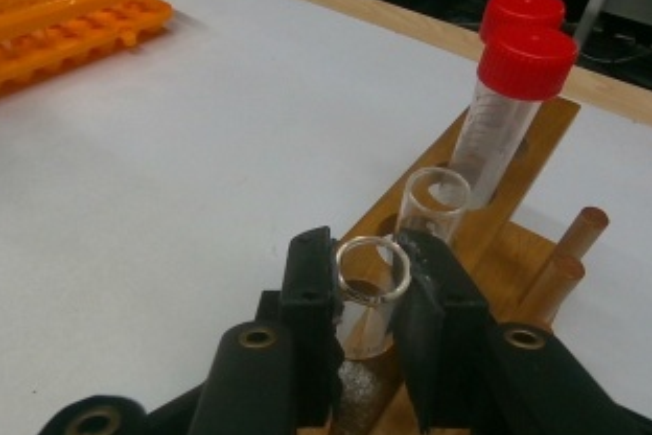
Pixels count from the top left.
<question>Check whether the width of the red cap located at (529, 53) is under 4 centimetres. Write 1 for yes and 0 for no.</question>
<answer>1</answer>
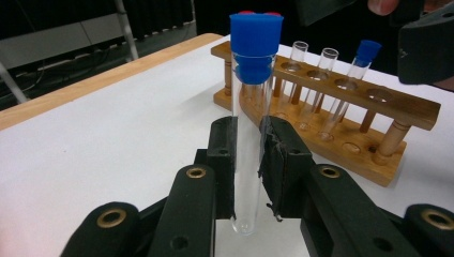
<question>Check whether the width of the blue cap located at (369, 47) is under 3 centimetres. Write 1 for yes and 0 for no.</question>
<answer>1</answer>
